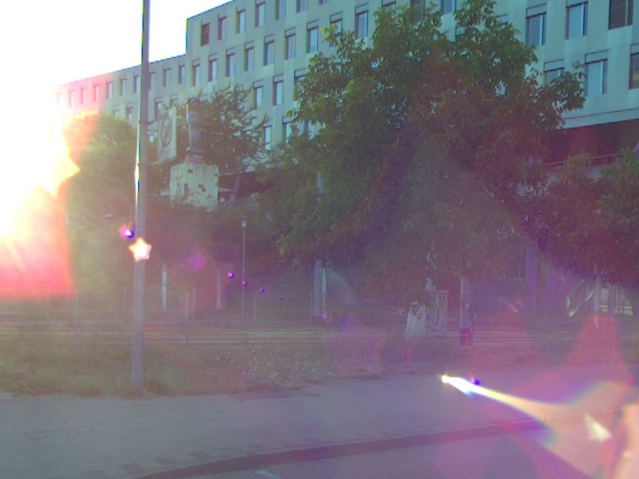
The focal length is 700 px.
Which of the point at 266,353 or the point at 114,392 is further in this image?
the point at 266,353

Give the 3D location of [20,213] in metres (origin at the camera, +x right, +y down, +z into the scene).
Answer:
(-14.83, -1.21, 34.46)

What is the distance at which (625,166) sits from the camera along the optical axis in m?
21.4

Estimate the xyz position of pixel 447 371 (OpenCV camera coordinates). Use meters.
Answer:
(2.16, 2.16, 11.78)

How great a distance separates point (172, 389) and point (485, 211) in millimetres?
8720

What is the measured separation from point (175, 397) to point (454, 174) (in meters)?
8.53

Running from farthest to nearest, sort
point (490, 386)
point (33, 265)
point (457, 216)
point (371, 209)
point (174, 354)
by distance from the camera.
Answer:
1. point (33, 265)
2. point (371, 209)
3. point (457, 216)
4. point (174, 354)
5. point (490, 386)

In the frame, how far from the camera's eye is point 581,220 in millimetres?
20497

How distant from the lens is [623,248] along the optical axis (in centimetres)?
2025

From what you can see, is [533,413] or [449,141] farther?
[449,141]

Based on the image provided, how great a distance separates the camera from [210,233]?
32693 mm

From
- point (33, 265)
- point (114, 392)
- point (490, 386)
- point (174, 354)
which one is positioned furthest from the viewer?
point (33, 265)

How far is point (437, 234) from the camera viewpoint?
15283 mm

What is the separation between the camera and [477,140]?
1366 cm

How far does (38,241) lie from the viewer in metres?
33.9

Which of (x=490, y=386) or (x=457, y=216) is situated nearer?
(x=490, y=386)

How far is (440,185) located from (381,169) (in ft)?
5.48

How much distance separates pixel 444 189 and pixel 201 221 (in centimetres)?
2018

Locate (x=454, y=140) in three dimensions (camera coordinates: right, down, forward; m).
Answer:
(2.58, -1.81, 13.77)

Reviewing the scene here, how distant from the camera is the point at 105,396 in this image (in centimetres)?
820

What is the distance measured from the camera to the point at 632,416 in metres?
9.03

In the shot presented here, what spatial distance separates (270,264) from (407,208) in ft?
60.7

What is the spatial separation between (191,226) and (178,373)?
767 inches
